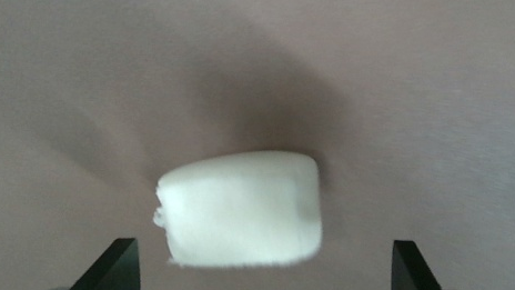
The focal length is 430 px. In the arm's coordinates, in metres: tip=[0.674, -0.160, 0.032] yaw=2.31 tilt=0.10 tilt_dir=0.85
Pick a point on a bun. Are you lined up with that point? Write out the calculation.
Bun: pixel (241, 208)
Spot straight below the gripper: (265, 255)
Error right in the picture ≈ -0.009 m
Error up in the picture ≈ 0.019 m
Picture right, in the arm's axes = (cos(yaw), sin(yaw)) = (cos(2.31), sin(2.31)) = (-0.674, 0.739)
Picture up, in the arm's axes = (-sin(yaw), cos(yaw)) = (-0.739, -0.674)
Move = error right × picture right + error up × picture up = -0.009 × (-0.674, 0.739) + 0.019 × (-0.739, -0.674) = (-0.008, -0.019) m
Goal = tip + move = (0.674, -0.160) + (-0.008, -0.019) = (0.666, -0.179) m
Distance to move = √((-0.008)² + (-0.019)²) = 0.021 m
Lined up (within 0.02 m)? 0.021 ≥ 0.02, so no
